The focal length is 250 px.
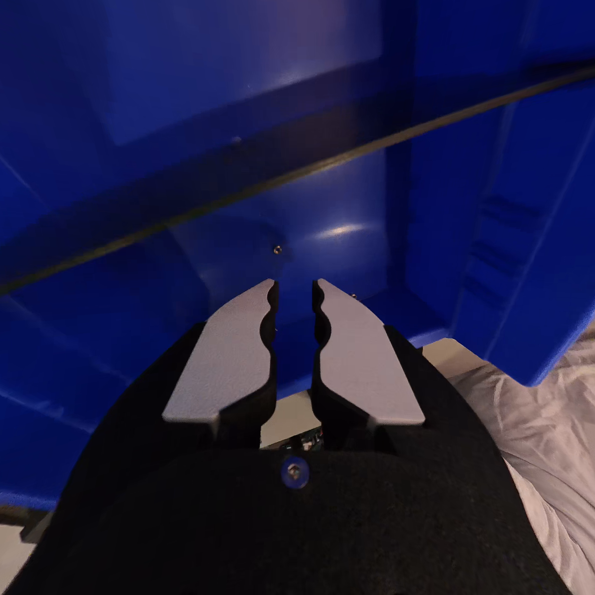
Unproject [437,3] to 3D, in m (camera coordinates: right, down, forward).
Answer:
(0.054, -0.113, 0.096)

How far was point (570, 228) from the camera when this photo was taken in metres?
0.09

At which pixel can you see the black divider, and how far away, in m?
(289, 175), 0.060 m

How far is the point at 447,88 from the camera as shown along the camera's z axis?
0.11 m

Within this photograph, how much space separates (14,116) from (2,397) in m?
0.10

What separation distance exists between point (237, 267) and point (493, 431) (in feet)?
1.43

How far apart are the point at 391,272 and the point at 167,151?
6.38 inches

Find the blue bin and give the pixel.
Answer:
(451, 161)

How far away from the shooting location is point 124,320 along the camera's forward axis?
0.458 ft

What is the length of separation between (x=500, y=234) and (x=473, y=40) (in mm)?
74

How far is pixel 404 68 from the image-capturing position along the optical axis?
0.12 m

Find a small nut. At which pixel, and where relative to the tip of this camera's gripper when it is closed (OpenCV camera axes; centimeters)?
(277, 249), offset (-1.2, -2.3, 1.4)

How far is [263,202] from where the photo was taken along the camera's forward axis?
0.458ft

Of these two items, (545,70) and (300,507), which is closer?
(300,507)

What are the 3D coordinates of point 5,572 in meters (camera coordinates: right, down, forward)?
(-1.932, 1.822, 1.653)

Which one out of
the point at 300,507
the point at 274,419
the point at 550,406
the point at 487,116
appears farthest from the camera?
the point at 550,406

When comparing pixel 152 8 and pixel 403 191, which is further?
pixel 403 191

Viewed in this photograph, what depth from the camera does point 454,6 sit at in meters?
0.09

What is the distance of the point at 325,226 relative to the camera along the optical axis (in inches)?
6.20

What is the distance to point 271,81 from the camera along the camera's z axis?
0.11m
